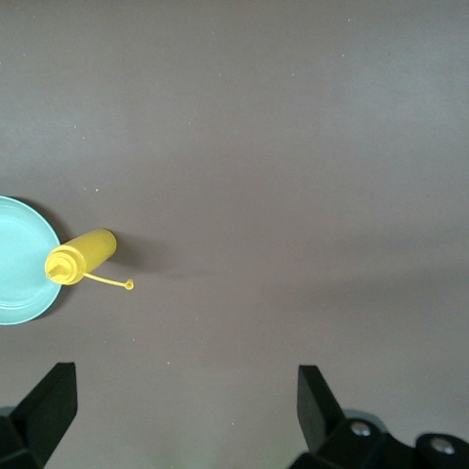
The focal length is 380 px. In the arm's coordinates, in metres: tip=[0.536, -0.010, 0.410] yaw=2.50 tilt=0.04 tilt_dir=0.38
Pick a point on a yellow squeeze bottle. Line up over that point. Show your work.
Yellow squeeze bottle: pixel (72, 261)
Going straight down, the gripper lands at: (211, 234)
Gap right in the image: about -0.153 m
Gap up in the image: about -0.006 m
Image right, in the arm's axes = (cos(yaw), sin(yaw)) = (cos(2.50), sin(2.50)) = (-0.801, 0.598)
Image up, in the arm's axes = (-sin(yaw), cos(yaw)) = (-0.598, -0.801)
Move = gap right * image right + gap up * image up = -0.153 * (-0.801, 0.598) + (-0.006) * (-0.598, -0.801) = (0.126, -0.087) m
Goal = tip + move = (0.536, -0.010) + (0.126, -0.087) = (0.662, -0.097) m
Distance to move = sqrt(0.126^2 + (-0.087)^2) = 0.153 m
Already lined up (within 0.02 m)? 0.153 >= 0.02, so no
